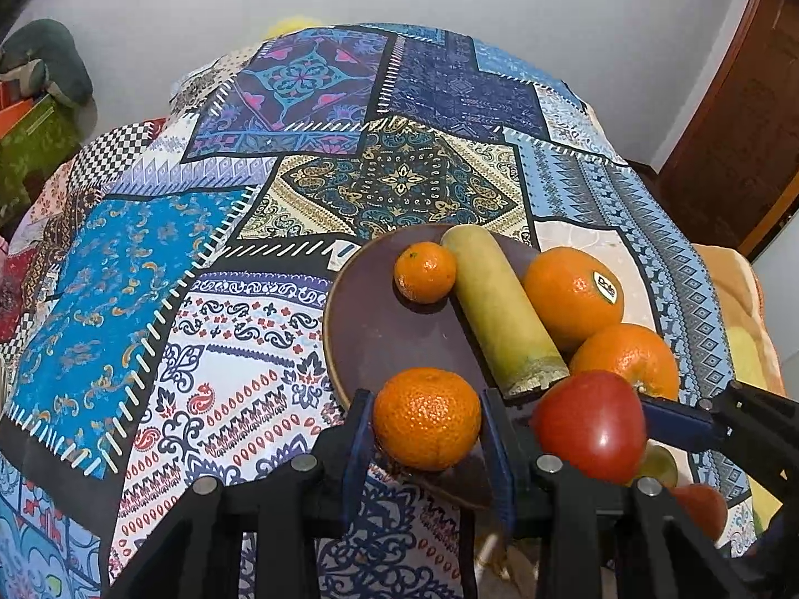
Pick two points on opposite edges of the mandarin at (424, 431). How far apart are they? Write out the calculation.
Actual size ≈ 3.5 cm
Opposite edges: (421, 471), (431, 367)
Size in the image = sqrt((431 - 421)^2 + (471 - 367)^2) = 104 px
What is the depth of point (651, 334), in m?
0.147
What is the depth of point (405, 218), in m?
0.247
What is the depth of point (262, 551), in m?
0.046
